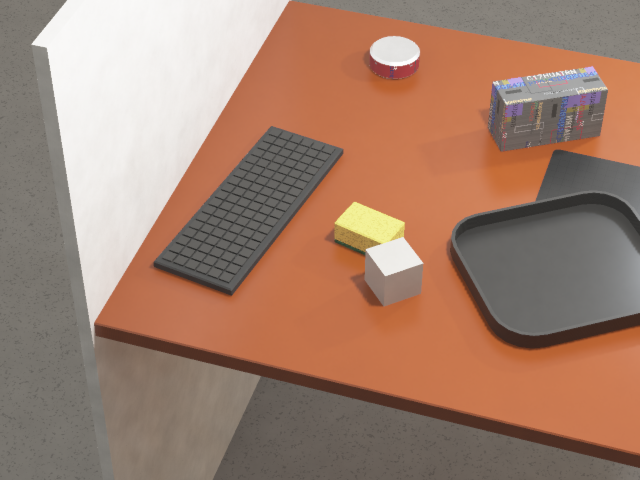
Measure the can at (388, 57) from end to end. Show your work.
Actual size ≈ 8.3 cm
Edge pixels: (370, 57), (419, 57)
Apparent size = 419 - 370 = 49 px
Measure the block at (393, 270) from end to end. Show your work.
Actual size ≈ 8.3 cm
Edge pixels: (384, 243), (403, 299)
Apparent size = √((403 - 384)² + (299 - 243)²) = 59 px
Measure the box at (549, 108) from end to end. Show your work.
Actual size ≈ 18.3 cm
Edge pixels: (489, 117), (605, 100)
Apparent size = √((605 - 489)² + (117 - 100)²) = 117 px
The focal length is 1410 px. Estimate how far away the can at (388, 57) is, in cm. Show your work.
Distance = focal length × actual size / apparent size = 1410 × 8.3 / 49 = 238.8 cm
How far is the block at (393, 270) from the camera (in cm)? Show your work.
Distance = focal length × actual size / apparent size = 1410 × 8.3 / 59 = 198.4 cm
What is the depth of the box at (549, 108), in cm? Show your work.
Distance = focal length × actual size / apparent size = 1410 × 18.3 / 117 = 220.5 cm
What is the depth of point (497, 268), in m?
2.04
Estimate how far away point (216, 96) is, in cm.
227.4
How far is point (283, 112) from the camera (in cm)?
231.6
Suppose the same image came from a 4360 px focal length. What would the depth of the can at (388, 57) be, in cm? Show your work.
Distance = focal length × actual size / apparent size = 4360 × 8.3 / 49 = 738.5 cm
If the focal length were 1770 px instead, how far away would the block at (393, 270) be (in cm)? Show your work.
Distance = focal length × actual size / apparent size = 1770 × 8.3 / 59 = 249.0 cm
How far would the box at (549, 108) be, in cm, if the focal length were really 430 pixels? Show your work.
Distance = focal length × actual size / apparent size = 430 × 18.3 / 117 = 67.3 cm
